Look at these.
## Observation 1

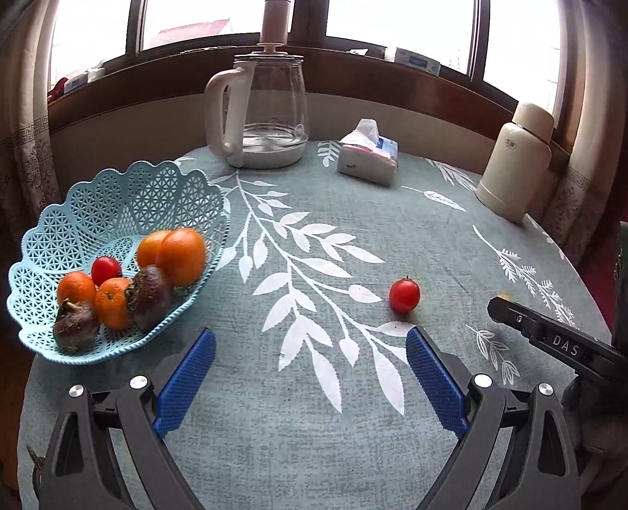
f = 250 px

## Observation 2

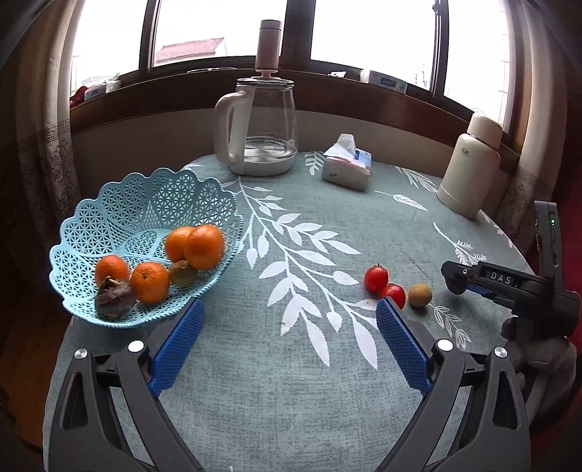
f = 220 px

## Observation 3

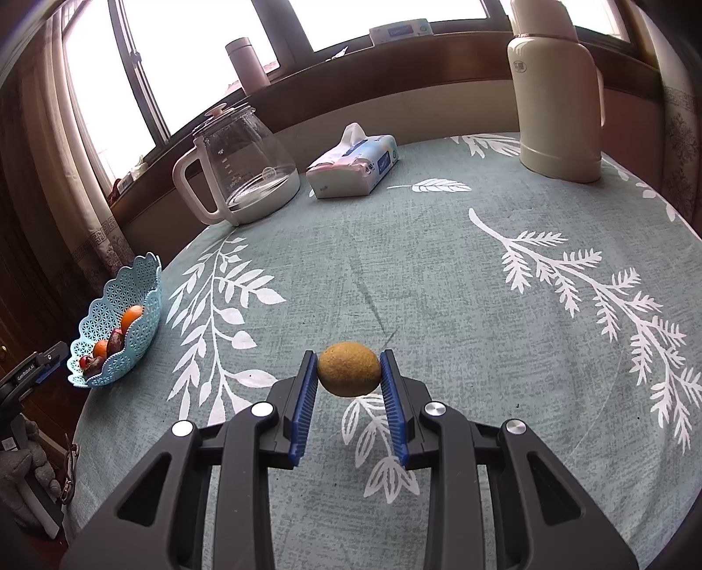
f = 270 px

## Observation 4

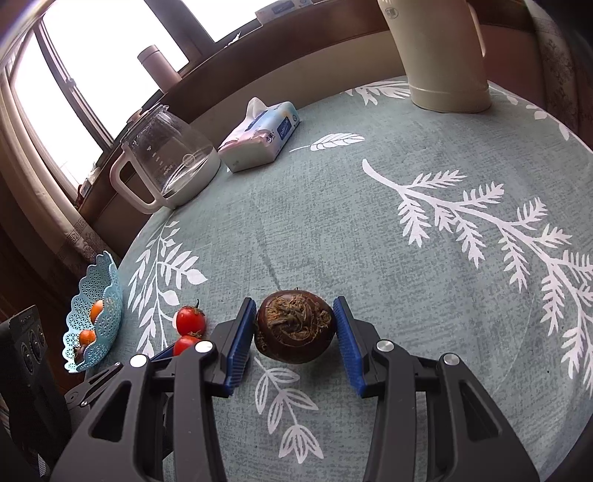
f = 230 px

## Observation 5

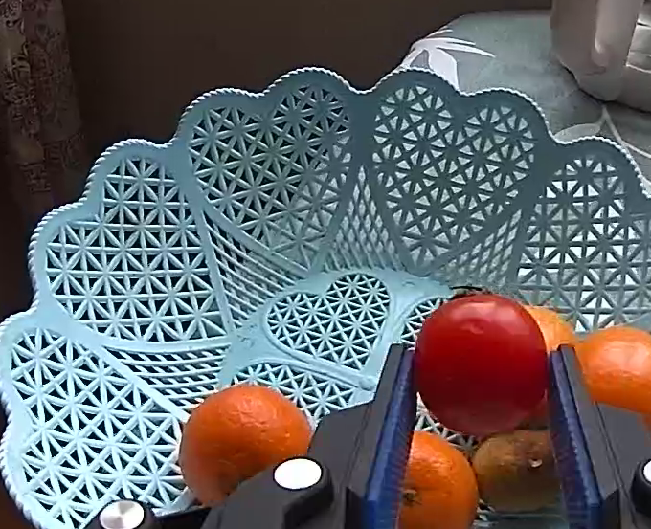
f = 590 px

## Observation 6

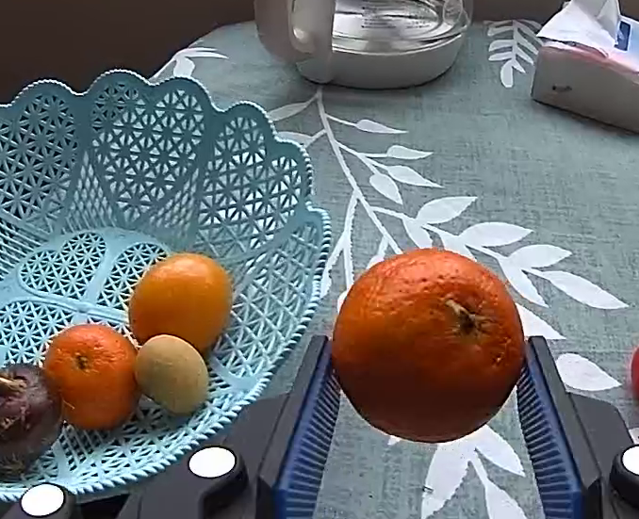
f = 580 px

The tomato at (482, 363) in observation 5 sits 10.9 centimetres from the camera.
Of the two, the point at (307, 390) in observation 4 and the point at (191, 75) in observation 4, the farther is the point at (191, 75) in observation 4.
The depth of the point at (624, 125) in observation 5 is 31.2 centimetres.
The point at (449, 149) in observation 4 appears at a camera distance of 16.2 centimetres.
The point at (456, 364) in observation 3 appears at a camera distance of 14.0 centimetres.
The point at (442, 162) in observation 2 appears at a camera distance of 61.9 centimetres.
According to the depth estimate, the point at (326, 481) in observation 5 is 7.9 centimetres from the camera.
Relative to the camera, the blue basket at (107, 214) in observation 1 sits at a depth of 20.4 centimetres.
